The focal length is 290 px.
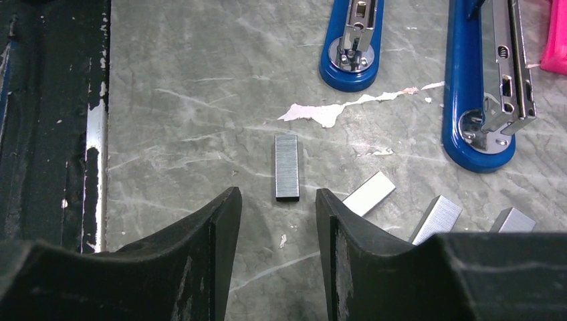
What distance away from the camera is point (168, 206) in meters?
0.154

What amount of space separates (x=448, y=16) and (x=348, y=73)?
0.095 metres

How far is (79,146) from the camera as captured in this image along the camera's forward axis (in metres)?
0.168

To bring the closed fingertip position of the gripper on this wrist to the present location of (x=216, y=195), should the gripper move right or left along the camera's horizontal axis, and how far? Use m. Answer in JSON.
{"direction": "left", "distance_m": 0.033}

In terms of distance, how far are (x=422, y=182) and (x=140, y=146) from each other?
161 millimetres

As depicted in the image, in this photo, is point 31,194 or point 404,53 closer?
point 31,194

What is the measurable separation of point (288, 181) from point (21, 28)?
0.218m

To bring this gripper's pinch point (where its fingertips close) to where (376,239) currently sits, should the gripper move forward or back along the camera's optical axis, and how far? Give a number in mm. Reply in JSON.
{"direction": "back", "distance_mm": 71}

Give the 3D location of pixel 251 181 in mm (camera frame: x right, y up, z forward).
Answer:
(-21, -12, 159)

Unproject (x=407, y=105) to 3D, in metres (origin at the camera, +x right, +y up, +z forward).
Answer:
(0.072, 0.032, 0.176)

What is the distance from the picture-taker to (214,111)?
0.177 m

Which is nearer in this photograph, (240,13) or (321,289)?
(321,289)

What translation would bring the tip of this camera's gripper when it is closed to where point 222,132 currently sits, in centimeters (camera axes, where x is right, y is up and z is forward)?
(-3.3, 3.4, 2.2)

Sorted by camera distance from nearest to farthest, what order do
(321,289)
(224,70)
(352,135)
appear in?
(321,289) → (352,135) → (224,70)

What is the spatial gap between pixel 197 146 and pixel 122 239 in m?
0.062

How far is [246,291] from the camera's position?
0.138 metres

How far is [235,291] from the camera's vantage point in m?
0.138

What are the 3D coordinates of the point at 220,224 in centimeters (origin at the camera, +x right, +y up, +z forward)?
(-2.5, -2.4, 10.8)

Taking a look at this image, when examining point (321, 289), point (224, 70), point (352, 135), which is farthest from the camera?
point (224, 70)

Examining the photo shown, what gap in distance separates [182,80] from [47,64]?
9.3 cm

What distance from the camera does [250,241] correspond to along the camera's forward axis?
14.7cm

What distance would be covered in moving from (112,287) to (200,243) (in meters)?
0.038

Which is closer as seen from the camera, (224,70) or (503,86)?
(503,86)

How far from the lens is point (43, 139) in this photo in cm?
17.0

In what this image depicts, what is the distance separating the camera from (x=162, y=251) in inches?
2.80

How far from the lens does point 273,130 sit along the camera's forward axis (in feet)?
0.561

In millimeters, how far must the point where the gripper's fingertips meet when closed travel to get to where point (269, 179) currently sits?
14
